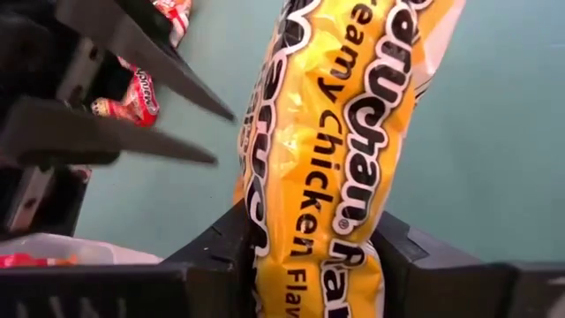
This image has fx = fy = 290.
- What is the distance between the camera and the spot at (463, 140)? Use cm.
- around 11.9 cm
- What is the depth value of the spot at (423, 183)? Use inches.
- around 4.8 in
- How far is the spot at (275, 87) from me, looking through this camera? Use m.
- around 0.065 m
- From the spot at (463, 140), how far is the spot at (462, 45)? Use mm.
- around 50 mm
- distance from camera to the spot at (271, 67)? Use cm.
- around 6.8 cm
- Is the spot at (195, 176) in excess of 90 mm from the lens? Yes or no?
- yes
